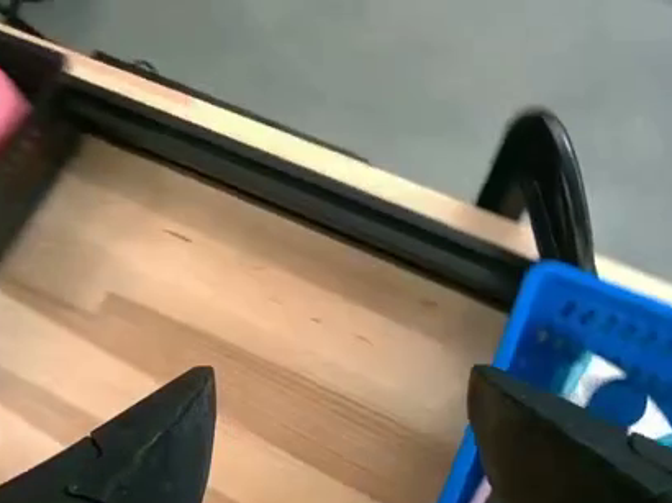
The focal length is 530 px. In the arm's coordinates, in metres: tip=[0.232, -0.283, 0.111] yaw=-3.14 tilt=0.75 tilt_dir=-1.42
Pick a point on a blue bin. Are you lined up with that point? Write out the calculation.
Blue bin: pixel (635, 369)
Spot straight below the gripper: (366, 447)
Gap right in the picture ≈ 0.103 m
Gap up in the picture ≈ 0.025 m
Picture right, in the arm's axes = (cos(yaw), sin(yaw)) = (cos(-3.14), sin(-3.14)) = (-1.000, -0.002)
Picture up, in the arm's axes = (-sin(yaw), cos(yaw)) = (0.002, -1.000)
Move = gap right * picture right + gap up * picture up = 0.103 * (-1.000, -0.002) + 0.025 * (0.002, -1.000) = (-0.103, -0.025) m
New position = tip + move = (0.232, -0.283) + (-0.103, -0.025) = (0.129, -0.308) m
Length of the move = sqrt((-0.103)^2 + (-0.025)^2) = 0.106 m
Lined up (within 0.02 m)? 0.106 >= 0.02, so no
